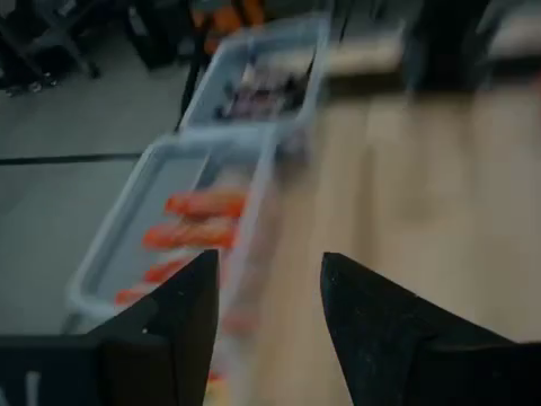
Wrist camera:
<question>What's the 3D distance pixel (49, 161) to pixel (122, 149)?</question>
<answer>Approx. 0.62 m.</answer>
<question>What's the 3D distance pixel (390, 194) to pixel (132, 62)?</question>
<answer>Approx. 3.27 m.</answer>
<question>What's the 3D distance pixel (313, 284) to pixel (40, 301)?</question>
<answer>Approx. 1.72 m.</answer>
<question>How much larger is the depth of pixel (132, 62) than that of pixel (49, 161)?</question>
<answer>Approx. 0.71 m.</answer>
<question>Which is closer to where the photo was taken from, pixel (390, 194) or pixel (194, 364)?</question>
<answer>Pixel (194, 364).</answer>
